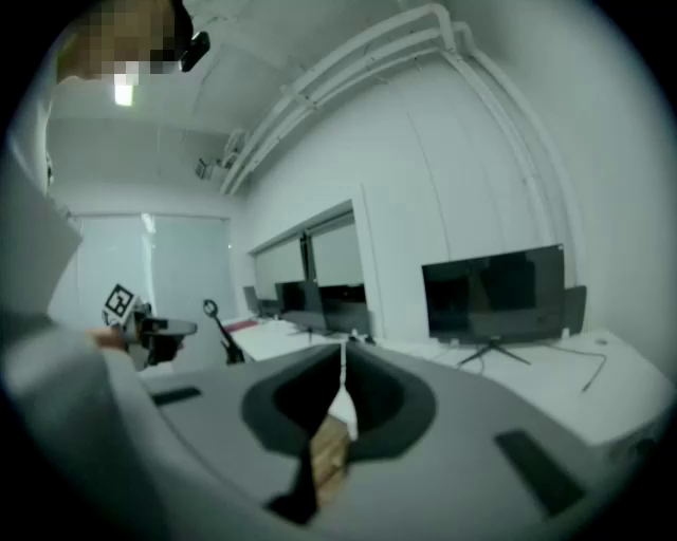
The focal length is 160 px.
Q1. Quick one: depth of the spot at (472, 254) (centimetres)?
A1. Around 73.1 cm.

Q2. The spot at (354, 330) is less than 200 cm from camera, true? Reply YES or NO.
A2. YES.

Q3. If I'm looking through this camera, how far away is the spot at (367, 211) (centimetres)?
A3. Around 110.6 cm.

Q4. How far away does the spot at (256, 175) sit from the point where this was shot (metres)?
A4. Around 2.335 m.

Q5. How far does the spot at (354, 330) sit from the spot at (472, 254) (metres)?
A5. Around 0.899 m.

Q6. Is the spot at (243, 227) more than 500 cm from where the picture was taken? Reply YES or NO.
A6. NO.

